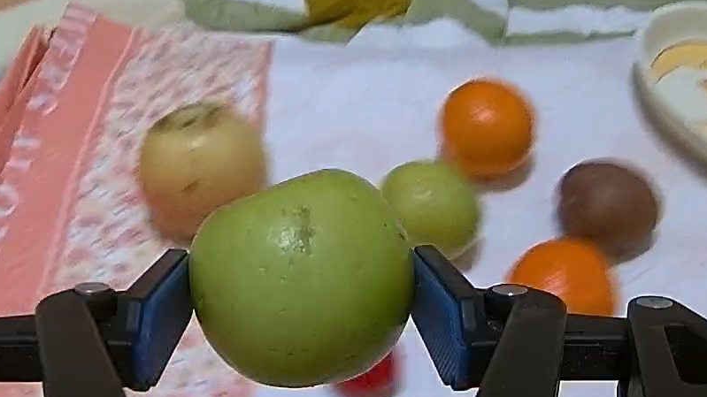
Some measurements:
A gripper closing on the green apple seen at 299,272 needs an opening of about 2 in.
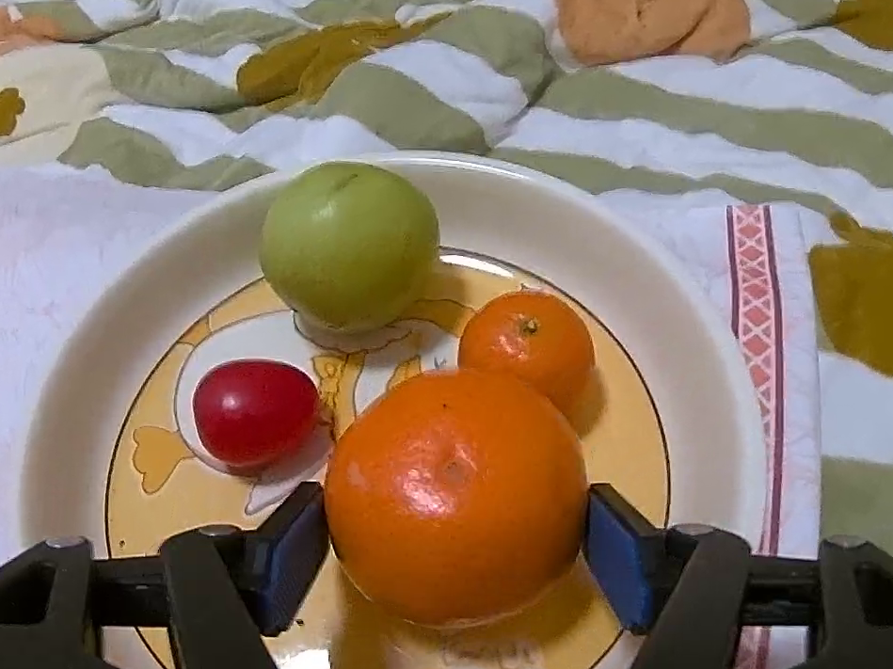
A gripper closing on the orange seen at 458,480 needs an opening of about 2 in.
